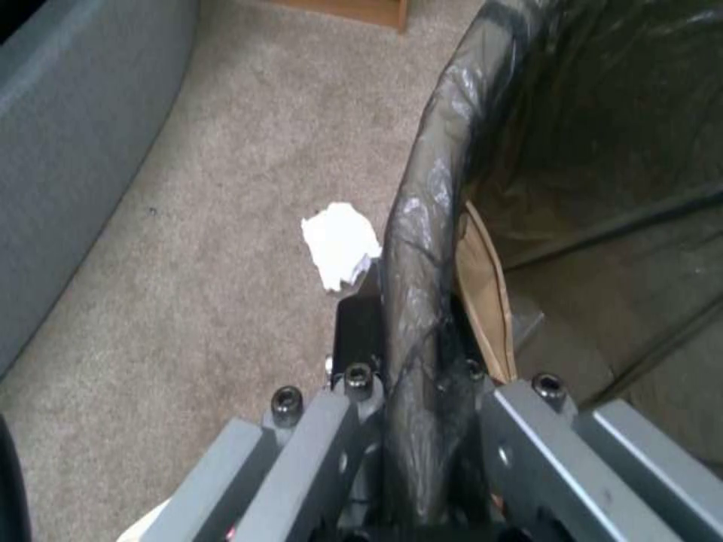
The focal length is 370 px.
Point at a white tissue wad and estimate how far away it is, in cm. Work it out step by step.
Position in the image: (340, 235)
Opposite edges: (327, 208), (357, 277)
Apparent size = sqrt((357 - 327)**2 + (277 - 208)**2) = 75 px
True size ~ 10.5 cm
Depth = focal length * true size / apparent size = 370 * 10.5 / 75 = 51.8 cm
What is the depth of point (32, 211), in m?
0.42
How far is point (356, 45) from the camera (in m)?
0.76
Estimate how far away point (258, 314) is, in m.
0.49
